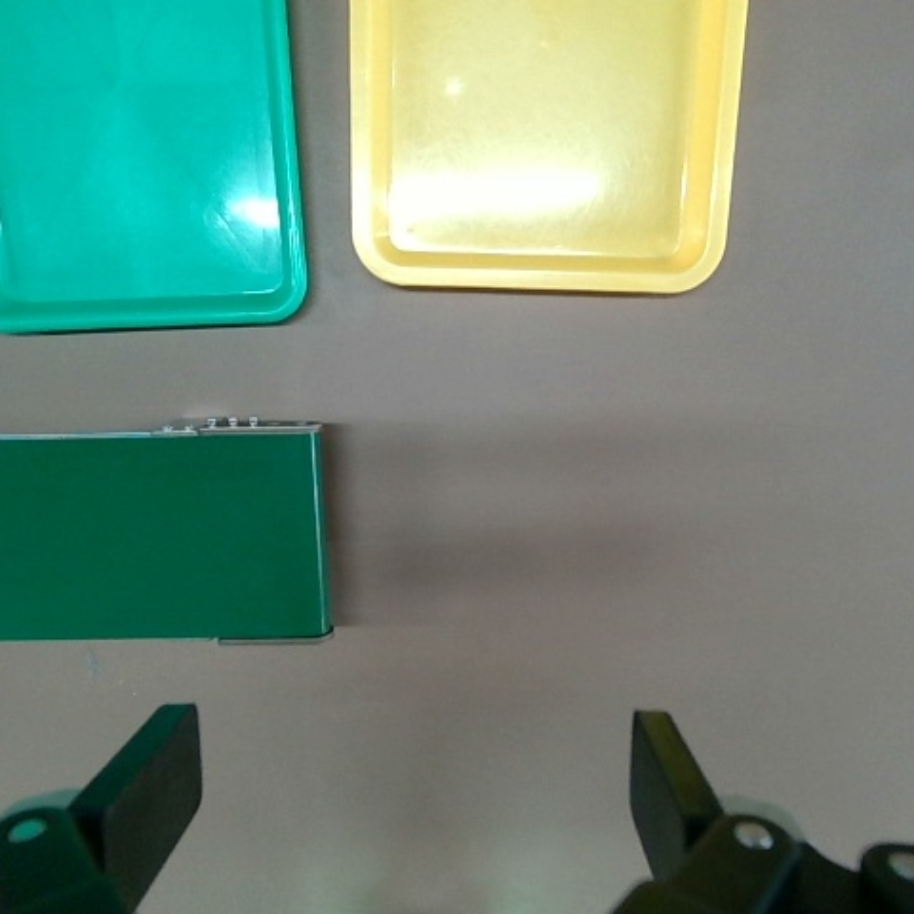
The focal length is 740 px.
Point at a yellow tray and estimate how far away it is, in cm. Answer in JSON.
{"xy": [545, 141], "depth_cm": 52.7}
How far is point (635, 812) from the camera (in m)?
0.144
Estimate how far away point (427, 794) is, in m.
0.636
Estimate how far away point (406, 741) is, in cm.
62.5
